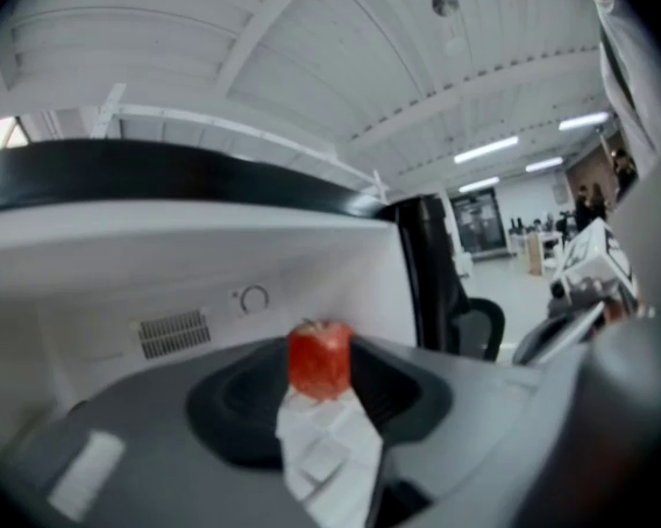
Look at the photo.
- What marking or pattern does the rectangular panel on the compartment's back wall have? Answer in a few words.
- Narrow, dark vent-like slats
- So how far away from us is the round red fruit located at (x=318, y=362) in this picture? In cm, please. No need to be exact.
- approximately 14 cm
- From the camera, how far is the spot at pixel (x=374, y=278)? In cm, please. No need to be exact.
- approximately 19 cm
- Estimate, in the real 3D scene, the distance from the spot at pixel (x=474, y=194) to the round red fruit located at (x=318, y=362). In cm, please. No need to be exact.
- approximately 653 cm
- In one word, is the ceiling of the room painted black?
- White
- How far away from the viewer does the spot at pixel (x=227, y=136) sit? In cm, please. No need to be exact.
- approximately 59 cm
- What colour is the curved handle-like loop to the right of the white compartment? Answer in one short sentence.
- The loop is black.
